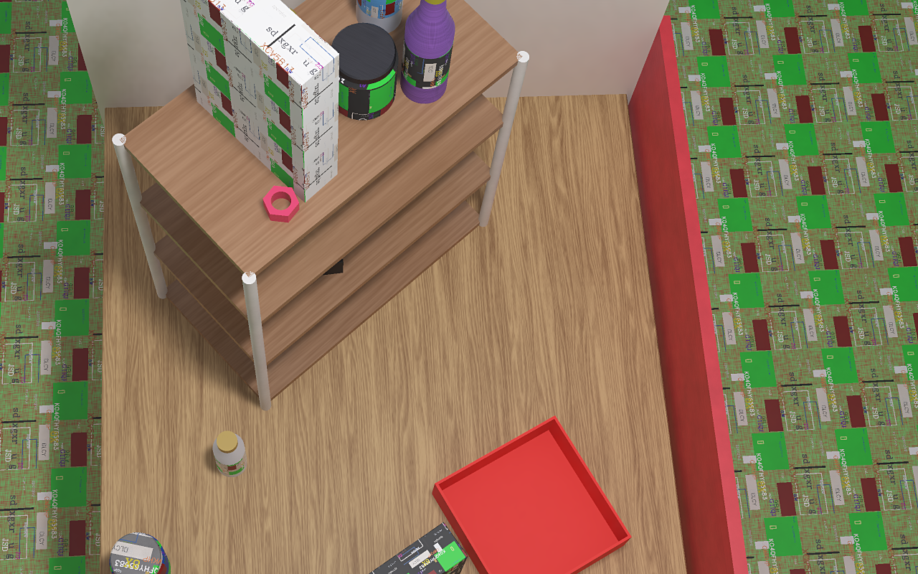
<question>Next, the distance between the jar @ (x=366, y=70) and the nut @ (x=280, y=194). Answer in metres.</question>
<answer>0.19 metres.</answer>
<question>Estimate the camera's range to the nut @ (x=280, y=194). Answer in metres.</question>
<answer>1.86 metres.</answer>
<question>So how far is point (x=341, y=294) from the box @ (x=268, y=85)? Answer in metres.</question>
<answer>0.59 metres.</answer>
